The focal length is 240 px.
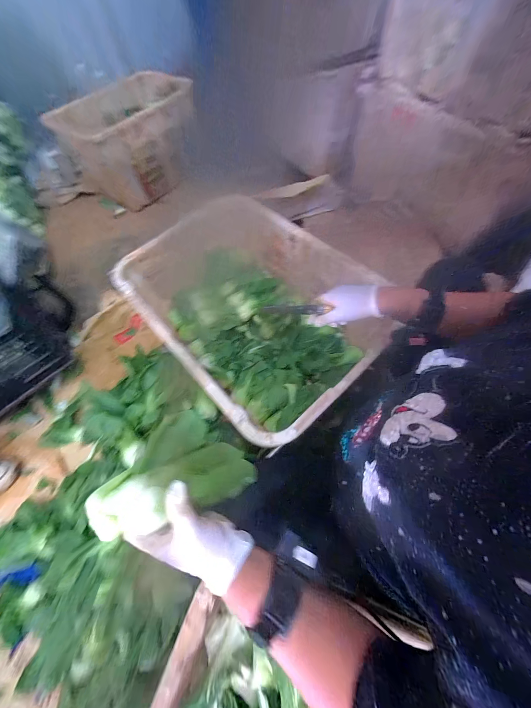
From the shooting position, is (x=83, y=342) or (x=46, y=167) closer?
(x=83, y=342)

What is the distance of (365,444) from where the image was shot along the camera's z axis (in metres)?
0.270

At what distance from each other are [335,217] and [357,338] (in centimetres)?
60.5

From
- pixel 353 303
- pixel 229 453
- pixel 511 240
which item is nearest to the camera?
pixel 229 453

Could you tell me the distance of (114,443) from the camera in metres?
0.587

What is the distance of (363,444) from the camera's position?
0.274 metres

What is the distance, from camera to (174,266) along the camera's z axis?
81.7 centimetres

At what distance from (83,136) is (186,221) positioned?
87.5 cm

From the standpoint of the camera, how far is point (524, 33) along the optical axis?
0.533 metres

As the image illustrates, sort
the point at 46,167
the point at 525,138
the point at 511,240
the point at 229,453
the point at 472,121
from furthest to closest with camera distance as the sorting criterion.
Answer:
the point at 46,167, the point at 511,240, the point at 472,121, the point at 525,138, the point at 229,453

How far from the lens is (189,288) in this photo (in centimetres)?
87.5

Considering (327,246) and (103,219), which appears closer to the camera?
(327,246)

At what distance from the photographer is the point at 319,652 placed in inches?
9.31

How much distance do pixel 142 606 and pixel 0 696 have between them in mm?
448

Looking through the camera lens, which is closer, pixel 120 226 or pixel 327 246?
pixel 327 246

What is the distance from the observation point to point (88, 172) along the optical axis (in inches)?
50.11

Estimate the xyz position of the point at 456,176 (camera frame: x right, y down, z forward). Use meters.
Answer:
(0.561, -0.520, 0.710)

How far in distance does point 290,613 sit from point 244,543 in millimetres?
77

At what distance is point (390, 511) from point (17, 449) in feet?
3.714

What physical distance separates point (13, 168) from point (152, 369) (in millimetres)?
1532

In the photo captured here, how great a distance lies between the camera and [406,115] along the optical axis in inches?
26.50

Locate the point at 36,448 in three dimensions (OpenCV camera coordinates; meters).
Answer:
(-0.763, 0.316, 0.806)

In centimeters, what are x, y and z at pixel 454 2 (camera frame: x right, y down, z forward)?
(42.9, -79.7, 55.0)
